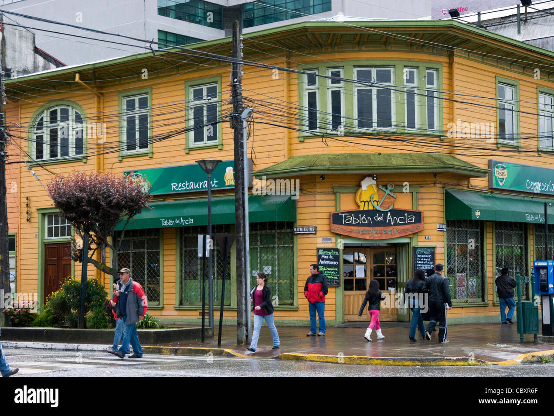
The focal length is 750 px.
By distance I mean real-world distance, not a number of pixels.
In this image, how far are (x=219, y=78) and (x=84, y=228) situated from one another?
6.79 m

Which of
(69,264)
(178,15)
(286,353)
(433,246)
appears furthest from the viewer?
(178,15)

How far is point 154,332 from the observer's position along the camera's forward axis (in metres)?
16.9

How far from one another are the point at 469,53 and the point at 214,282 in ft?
34.5

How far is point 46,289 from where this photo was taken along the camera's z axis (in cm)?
2725

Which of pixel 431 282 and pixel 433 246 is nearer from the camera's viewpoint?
pixel 431 282

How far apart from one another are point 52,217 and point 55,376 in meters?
17.3

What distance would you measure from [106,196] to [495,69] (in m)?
12.8

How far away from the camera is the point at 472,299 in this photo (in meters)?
22.5

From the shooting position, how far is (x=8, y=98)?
28.0 meters

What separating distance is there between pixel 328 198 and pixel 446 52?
5611 millimetres

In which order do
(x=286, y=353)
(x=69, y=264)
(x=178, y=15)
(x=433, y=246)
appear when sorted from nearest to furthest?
1. (x=286, y=353)
2. (x=433, y=246)
3. (x=69, y=264)
4. (x=178, y=15)

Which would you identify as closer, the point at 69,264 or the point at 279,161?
the point at 279,161

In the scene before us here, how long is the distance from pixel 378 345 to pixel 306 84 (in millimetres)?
9020

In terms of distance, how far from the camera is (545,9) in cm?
3149

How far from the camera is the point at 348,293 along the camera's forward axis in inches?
851

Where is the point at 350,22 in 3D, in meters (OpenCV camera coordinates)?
(2.06, -5.17, 20.92)

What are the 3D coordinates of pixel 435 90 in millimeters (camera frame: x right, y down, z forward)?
(4651, -3438, 21929)

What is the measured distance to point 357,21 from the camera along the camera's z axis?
2096 centimetres

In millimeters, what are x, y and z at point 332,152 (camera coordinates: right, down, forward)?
(1612, -1613, 21612)

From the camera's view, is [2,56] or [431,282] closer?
[431,282]

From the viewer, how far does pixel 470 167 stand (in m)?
21.2

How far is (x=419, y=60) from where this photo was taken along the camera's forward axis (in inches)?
861
